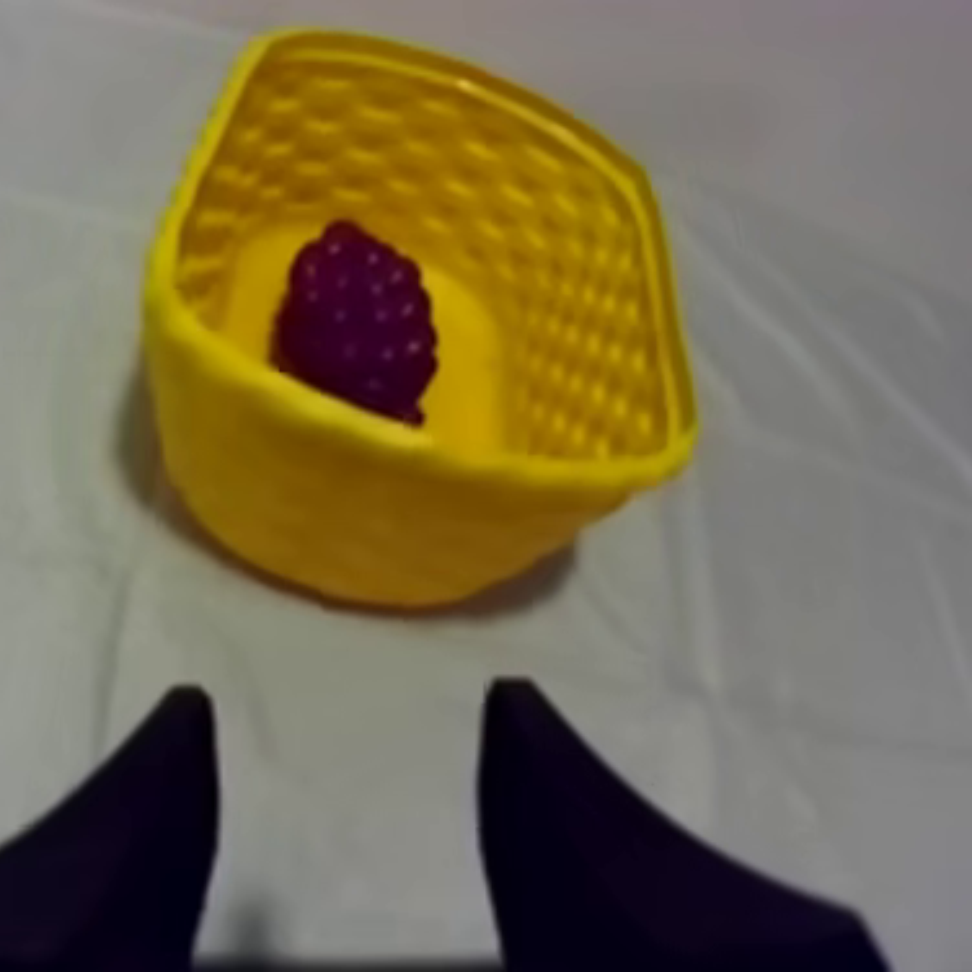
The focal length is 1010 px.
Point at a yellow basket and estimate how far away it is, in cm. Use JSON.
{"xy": [293, 505], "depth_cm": 30.0}
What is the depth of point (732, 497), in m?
0.46
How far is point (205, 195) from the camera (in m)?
0.32
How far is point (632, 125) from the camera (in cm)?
59.3
